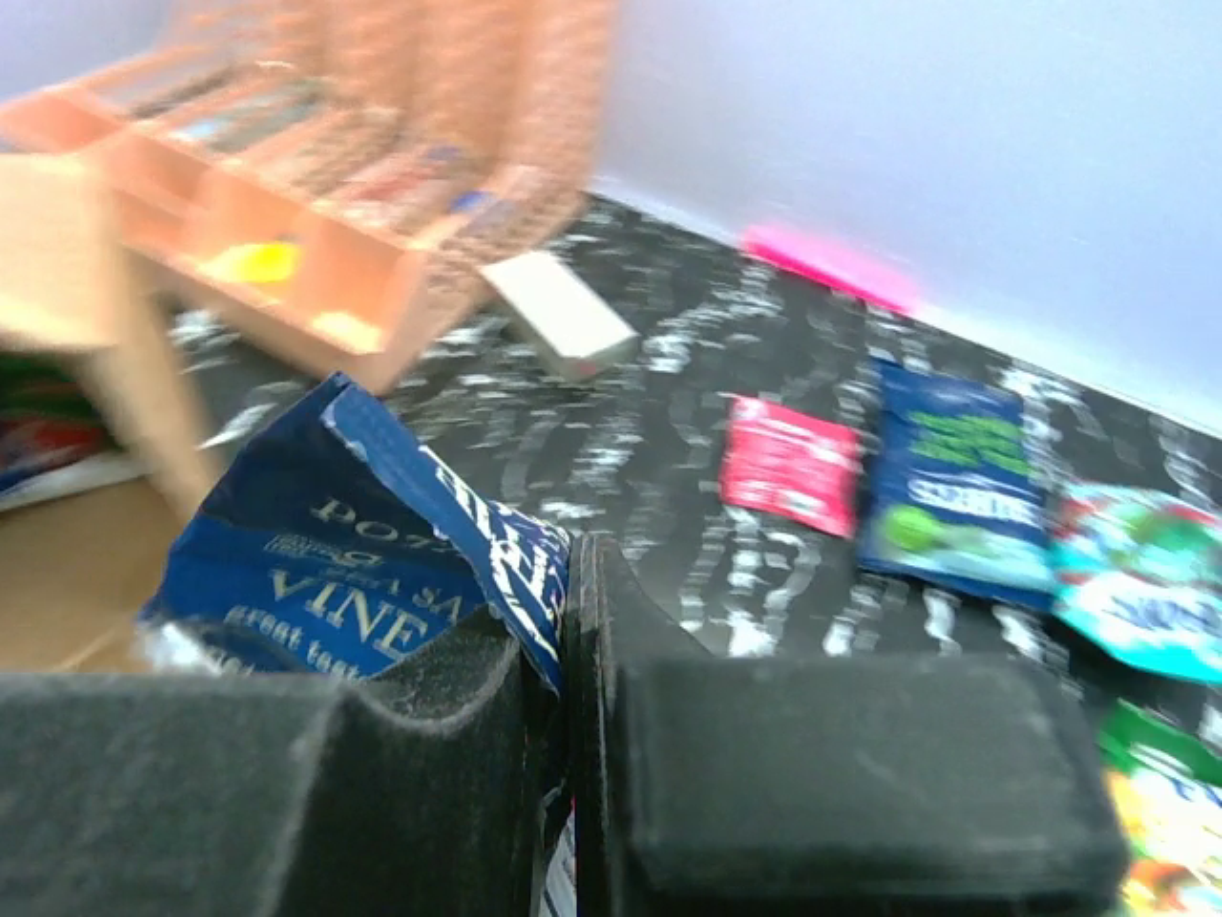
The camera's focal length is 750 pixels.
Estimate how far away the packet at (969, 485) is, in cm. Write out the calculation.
Physical span ~ 11.7 cm
Edge pixels: (871, 476), (1040, 492)
Span in the image = sqrt((1040 - 871)**2 + (492 - 476)**2) = 170 px
Distance = focal length * physical span / span in the image = 750 * 11.7 / 170 = 51.6 cm
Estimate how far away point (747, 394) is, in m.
0.583
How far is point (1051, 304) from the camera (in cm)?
64.9
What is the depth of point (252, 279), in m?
0.513
